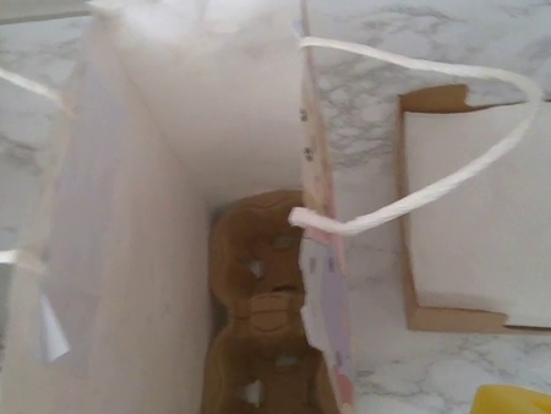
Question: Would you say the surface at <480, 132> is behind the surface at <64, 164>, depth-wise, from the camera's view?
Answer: yes

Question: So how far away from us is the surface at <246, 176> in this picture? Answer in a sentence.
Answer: The depth is 0.402 metres.

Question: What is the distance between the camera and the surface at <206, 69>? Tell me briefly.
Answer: Somewhere near 0.284 metres.

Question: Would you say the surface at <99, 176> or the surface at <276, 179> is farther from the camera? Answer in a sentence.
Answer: The surface at <276, 179> is further away.

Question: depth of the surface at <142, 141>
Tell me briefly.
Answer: Close to 0.297 metres.

